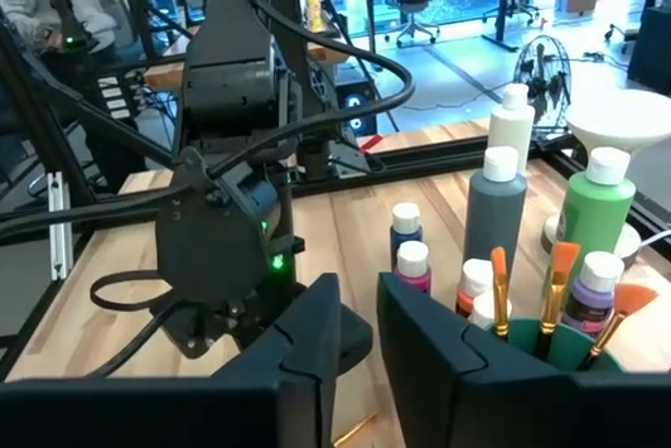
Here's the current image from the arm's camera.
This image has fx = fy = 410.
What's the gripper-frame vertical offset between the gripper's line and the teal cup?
Approximately 0.103 m down.
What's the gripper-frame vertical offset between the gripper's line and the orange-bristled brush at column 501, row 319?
Approximately 0.095 m down.
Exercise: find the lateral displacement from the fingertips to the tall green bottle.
Best guess: 0.213 m to the right.
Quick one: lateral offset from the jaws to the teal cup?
Looks like 0.142 m to the right.
